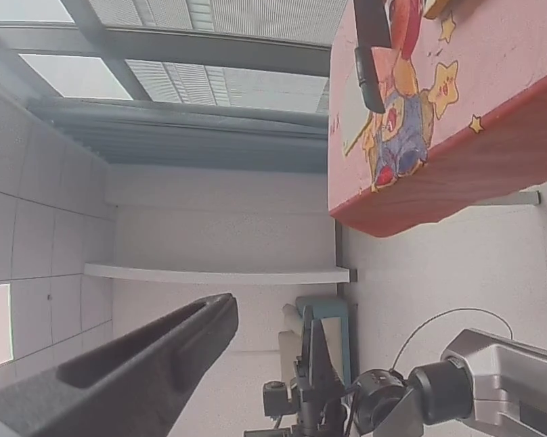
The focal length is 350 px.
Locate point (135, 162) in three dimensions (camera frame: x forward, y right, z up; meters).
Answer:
(4.070, -1.571, 0.574)

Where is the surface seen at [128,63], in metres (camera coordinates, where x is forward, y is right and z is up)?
(2.175, -0.986, 0.921)

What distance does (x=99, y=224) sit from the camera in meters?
4.128

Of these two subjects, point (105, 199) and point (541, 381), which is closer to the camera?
point (541, 381)

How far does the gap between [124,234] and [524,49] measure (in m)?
4.617

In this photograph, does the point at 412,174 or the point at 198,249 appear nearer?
the point at 412,174

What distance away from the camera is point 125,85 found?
2.438m

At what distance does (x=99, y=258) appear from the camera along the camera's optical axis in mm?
4165

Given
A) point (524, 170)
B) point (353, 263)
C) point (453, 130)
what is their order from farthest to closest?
1. point (353, 263)
2. point (524, 170)
3. point (453, 130)

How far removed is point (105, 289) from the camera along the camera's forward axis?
14.121 ft

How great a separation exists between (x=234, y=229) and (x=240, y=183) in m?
0.538

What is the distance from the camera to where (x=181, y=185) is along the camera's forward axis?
14.073ft

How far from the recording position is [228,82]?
7.633 feet

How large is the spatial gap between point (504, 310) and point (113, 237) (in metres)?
4.264

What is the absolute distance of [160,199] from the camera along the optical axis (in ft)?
14.117

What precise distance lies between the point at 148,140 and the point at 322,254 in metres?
2.361

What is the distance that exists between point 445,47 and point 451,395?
17.34 inches

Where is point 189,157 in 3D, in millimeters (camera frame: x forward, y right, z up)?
(3665, -863, 581)

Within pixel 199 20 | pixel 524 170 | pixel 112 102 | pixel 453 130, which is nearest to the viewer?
pixel 453 130

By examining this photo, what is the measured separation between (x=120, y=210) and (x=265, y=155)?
211.6 cm

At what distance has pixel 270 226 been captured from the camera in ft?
14.212

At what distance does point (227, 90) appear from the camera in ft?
8.097

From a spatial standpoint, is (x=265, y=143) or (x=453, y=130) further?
(x=265, y=143)
